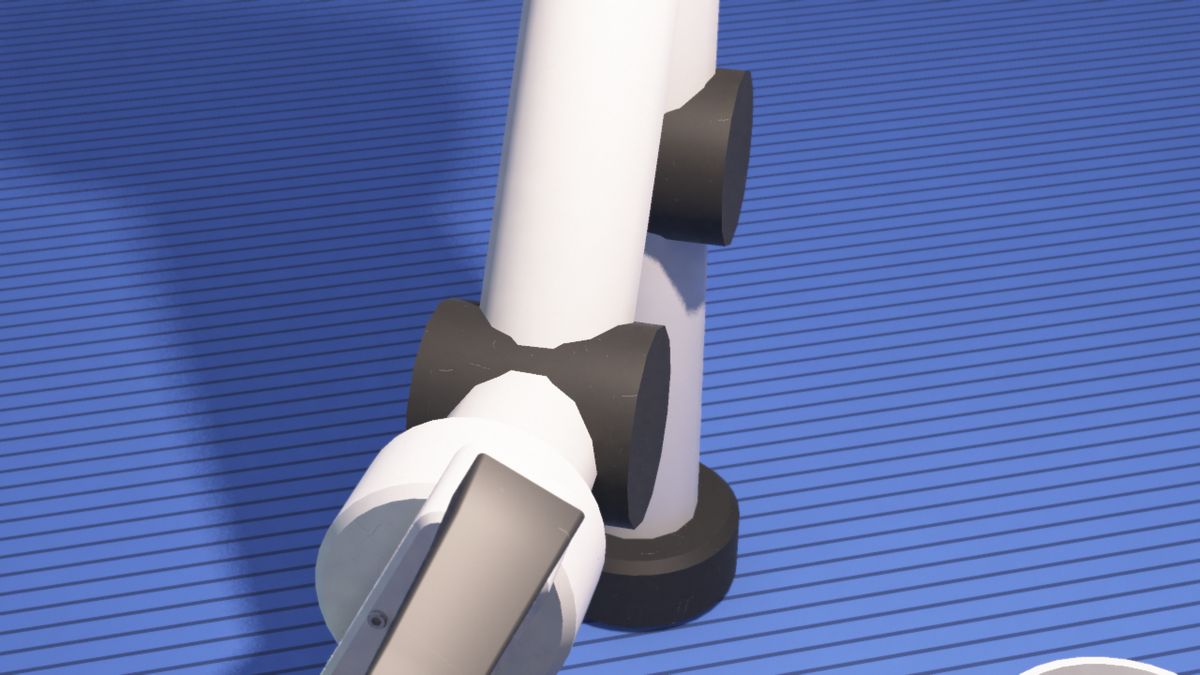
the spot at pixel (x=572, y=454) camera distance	56.8 cm
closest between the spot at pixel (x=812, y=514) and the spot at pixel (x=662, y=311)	the spot at pixel (x=662, y=311)
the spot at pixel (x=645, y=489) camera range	61.9 cm
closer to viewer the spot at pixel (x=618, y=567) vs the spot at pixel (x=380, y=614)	the spot at pixel (x=380, y=614)
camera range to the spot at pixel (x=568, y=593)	51.1 cm
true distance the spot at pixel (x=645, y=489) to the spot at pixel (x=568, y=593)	11.2 cm
